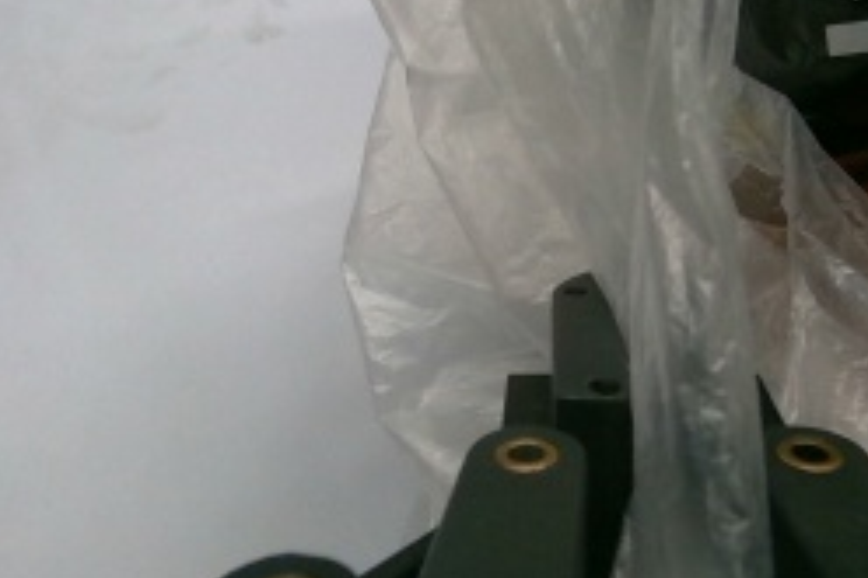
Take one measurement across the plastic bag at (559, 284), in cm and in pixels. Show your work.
Real span ≈ 10.7 cm
Edge pixels: (374, 389), (813, 141)
Apparent span = √((813 - 374)² + (389 - 141)²) = 504 px
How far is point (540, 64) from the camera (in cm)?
12.9
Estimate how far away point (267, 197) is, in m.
0.205
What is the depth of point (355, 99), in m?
0.234
